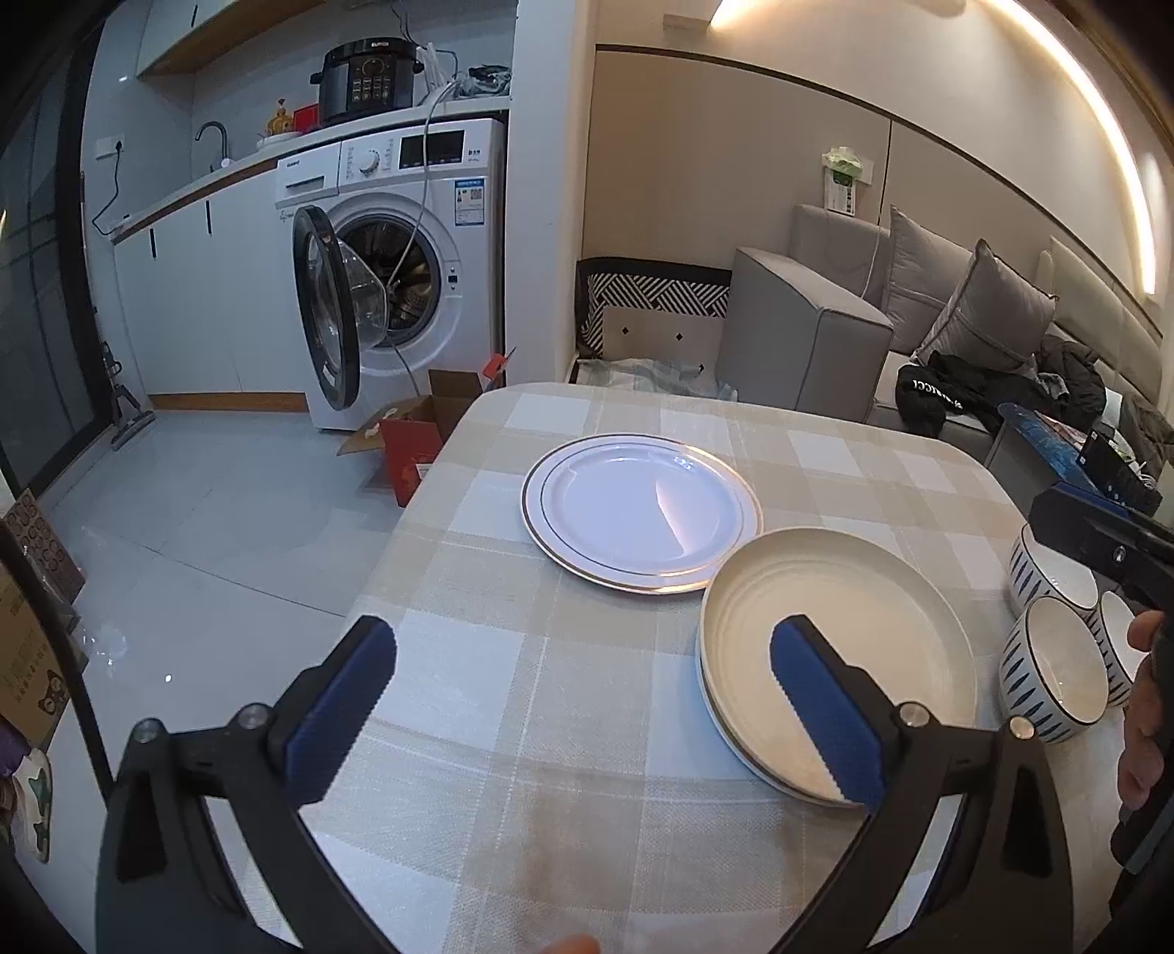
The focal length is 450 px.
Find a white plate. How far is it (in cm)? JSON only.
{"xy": [633, 511], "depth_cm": 34.0}
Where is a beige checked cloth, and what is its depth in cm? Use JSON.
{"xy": [540, 780], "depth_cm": 18.0}
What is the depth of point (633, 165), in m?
1.180
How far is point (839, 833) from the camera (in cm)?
14.9
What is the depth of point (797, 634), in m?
0.092
